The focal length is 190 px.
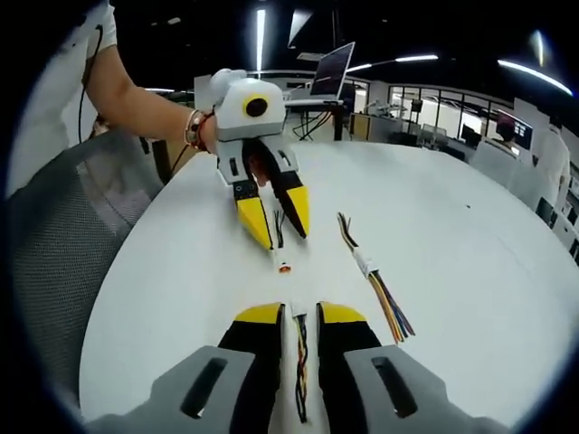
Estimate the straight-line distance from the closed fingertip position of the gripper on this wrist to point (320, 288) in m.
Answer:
0.022

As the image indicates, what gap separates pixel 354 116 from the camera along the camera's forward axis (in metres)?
4.560

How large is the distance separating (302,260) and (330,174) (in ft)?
0.743

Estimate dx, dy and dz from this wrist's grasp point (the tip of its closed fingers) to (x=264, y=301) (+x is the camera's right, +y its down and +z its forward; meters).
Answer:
(-0.036, 0.007, 0.010)

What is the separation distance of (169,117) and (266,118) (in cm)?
17.6

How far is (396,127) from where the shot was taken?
419.6cm

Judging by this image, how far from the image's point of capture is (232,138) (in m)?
0.190

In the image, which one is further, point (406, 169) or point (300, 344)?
point (406, 169)

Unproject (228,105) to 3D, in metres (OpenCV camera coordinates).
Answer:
(-0.067, -0.114, 0.156)

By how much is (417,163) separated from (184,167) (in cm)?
67.3

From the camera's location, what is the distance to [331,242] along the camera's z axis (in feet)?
0.640

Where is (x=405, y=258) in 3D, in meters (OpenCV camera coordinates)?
(0.113, 0.039, 0.173)

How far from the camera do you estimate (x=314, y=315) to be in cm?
12.8

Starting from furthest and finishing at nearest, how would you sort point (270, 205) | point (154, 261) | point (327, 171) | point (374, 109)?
point (374, 109)
point (327, 171)
point (270, 205)
point (154, 261)

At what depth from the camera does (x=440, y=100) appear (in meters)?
3.665

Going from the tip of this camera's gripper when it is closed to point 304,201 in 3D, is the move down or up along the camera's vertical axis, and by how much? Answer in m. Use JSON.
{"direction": "up", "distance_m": 0.074}

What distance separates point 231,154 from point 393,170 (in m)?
0.373

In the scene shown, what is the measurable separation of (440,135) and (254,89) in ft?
17.906

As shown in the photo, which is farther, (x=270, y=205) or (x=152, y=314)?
(x=270, y=205)

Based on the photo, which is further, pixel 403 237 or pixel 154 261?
pixel 403 237

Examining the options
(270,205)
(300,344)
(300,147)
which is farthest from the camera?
(300,147)

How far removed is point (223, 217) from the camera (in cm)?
23.3

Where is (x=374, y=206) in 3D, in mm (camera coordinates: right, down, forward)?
(113, -20, 258)

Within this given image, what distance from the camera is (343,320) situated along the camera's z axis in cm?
8.4

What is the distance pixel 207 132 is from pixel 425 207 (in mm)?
347

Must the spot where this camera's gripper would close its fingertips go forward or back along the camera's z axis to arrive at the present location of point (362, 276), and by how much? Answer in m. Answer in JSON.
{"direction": "forward", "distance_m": 0.030}

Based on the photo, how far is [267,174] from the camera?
21.6 centimetres
